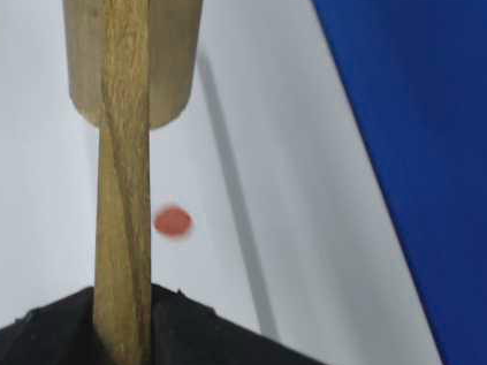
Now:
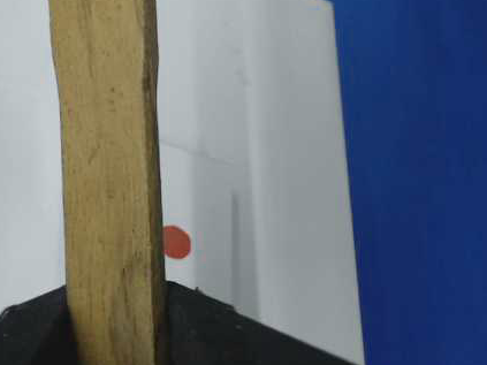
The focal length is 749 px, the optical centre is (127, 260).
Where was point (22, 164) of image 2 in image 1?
[23, 99]
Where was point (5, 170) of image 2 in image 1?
[10, 108]
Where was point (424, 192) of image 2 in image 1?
[412, 16]
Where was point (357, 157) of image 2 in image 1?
[334, 5]
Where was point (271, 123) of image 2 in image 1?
[239, 2]
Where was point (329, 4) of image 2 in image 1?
out of view
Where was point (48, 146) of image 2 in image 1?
[42, 79]
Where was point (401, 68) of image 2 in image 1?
out of view
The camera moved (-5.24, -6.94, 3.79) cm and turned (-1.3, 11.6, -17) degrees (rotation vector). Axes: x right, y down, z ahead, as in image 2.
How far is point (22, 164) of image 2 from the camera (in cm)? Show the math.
Match in image 1: (23, 99)
Lens distortion: small
Without the rotation = (23, 99) rotated by (1.3, -11.6, 17) degrees = (-79, 26)
Parallax in y = 26 - 164 = -138 px
Pixels from centre = 26 - 260 = -234 px
Depth = (focal length × move down - pixels from centre × move ahead) / parallax = (749 × (-6.94) - (-234) × 3.79) / (-138) = (-5198.06 - (-886.86)) / (-138) = -4311.2 / (-138) = 31.2 cm
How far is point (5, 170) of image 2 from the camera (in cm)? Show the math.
Match in image 1: (10, 108)
Lens distortion: small
Without the rotation = (10, 108) rotated by (1.3, -11.6, 17) degrees = (-95, 30)
Parallax in y = 30 - 170 = -140 px
Pixels from centre = 30 - 260 = -230 px
Depth = (focal length × move down - pixels from centre × move ahead) / parallax = (749 × (-6.94) - (-230) × 3.79) / (-140) = (-5198.06 - (-871.7)) / (-140) = -4326.36 / (-140) = 30.9 cm
